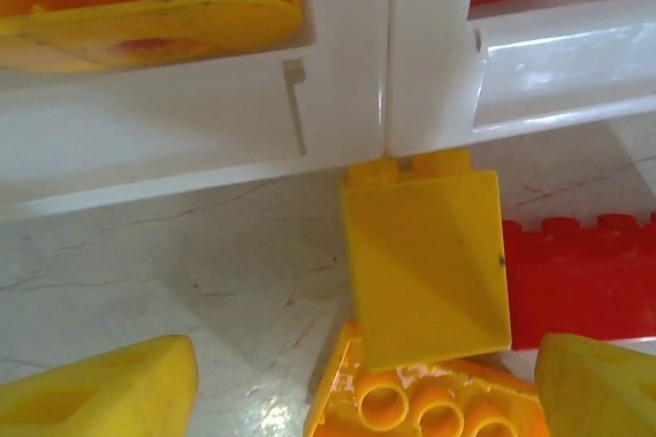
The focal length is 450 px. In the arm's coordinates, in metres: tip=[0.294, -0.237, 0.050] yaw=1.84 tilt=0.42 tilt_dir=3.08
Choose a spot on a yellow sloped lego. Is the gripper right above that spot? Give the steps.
Yellow sloped lego: pixel (426, 267)
Going straight down, the gripper lands at: (365, 359)
Error right in the image ~ 0.013 m
Error up in the image ~ 0.019 m
Image right, in the arm's axes = (cos(yaw), sin(yaw)) = (cos(1.84), sin(1.84)) = (-0.266, 0.964)
Image up, in the arm's axes = (-sin(yaw), cos(yaw)) = (-0.964, -0.266)
Move = error right * image right + error up * image up = 0.013 * (-0.266, 0.964) + 0.019 * (-0.964, -0.266) = (-0.022, 0.007) m
New position = tip + move = (0.294, -0.237) + (-0.022, 0.007) = (0.272, -0.230) m
Length of the move = sqrt((-0.022)**2 + 0.007**2) = 0.023 m
Lined up (within 0.02 m)? 0.023 >= 0.02, so no
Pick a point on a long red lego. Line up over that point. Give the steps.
Long red lego: pixel (620, 278)
Going straight down, the gripper lands at: (365, 359)
Error right in the image ~ 0.056 m
Error up in the image ~ 0.015 m
Image right, in the arm's axes = (cos(yaw), sin(yaw)) = (cos(1.84), sin(1.84)) = (-0.266, 0.964)
Image up, in the arm's axes = (-sin(yaw), cos(yaw)) = (-0.964, -0.266)
Move = error right * image right + error up * image up = 0.056 * (-0.266, 0.964) + 0.015 * (-0.964, -0.266) = (-0.029, 0.050) m
New position = tip + move = (0.294, -0.237) + (-0.029, 0.050) = (0.265, -0.187) m
Length of the move = sqrt((-0.029)**2 + 0.050**2) = 0.058 m
Lined up before moving (within 0.02 m)? 0.058 >= 0.02, so no
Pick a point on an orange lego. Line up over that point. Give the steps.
Orange lego: pixel (426, 415)
Going straight down, the gripper lands at: (365, 359)
Error right in the image ~ 0.019 m
Error up in the image ~ -0.026 m
Image right, in the arm's axes = (cos(yaw), sin(yaw)) = (cos(1.84), sin(1.84)) = (-0.266, 0.964)
Image up, in the arm's axes = (-sin(yaw), cos(yaw)) = (-0.964, -0.266)
Move = error right * image right + error up * image up = 0.019 * (-0.266, 0.964) + (-0.026) * (-0.964, -0.266) = (0.020, 0.025) m
New position = tip + move = (0.294, -0.237) + (0.020, 0.025) = (0.314, -0.212) m
Length of the move = sqrt(0.020**2 + 0.025**2) = 0.032 m
Lined up before moving (within 0.02 m)? 0.032 >= 0.02, so no
